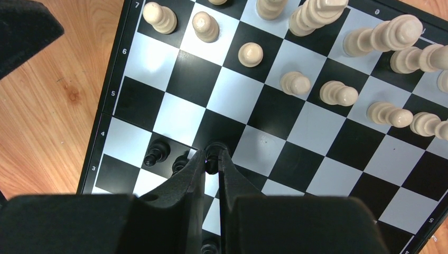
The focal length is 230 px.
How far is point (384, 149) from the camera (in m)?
0.163
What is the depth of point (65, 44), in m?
0.175
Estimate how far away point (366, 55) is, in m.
0.148
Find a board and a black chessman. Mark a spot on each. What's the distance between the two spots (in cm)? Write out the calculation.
Board: at (184, 97), depth ≈ 16.3 cm
Black chessman: at (159, 150), depth ≈ 16.6 cm
Gap across the image ≈ 4.2 cm
Depth gap = 16.6 - 16.3 = 0.3 cm
Straight-line distance = √(gap across the image² + depth gap²) = √(4.2² + 0.3²) = 4.2 cm
